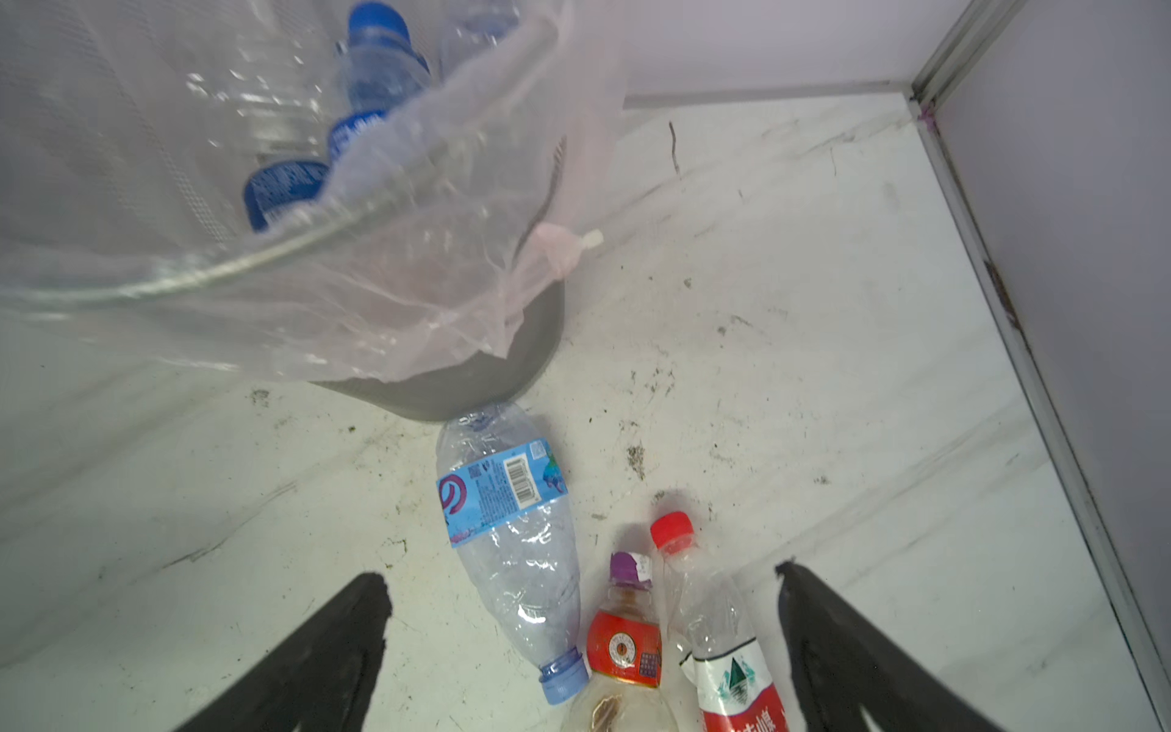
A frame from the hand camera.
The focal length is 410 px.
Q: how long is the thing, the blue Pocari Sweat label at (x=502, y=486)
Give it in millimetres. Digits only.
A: 90
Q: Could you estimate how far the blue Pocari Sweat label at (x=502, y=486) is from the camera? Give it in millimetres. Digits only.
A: 309
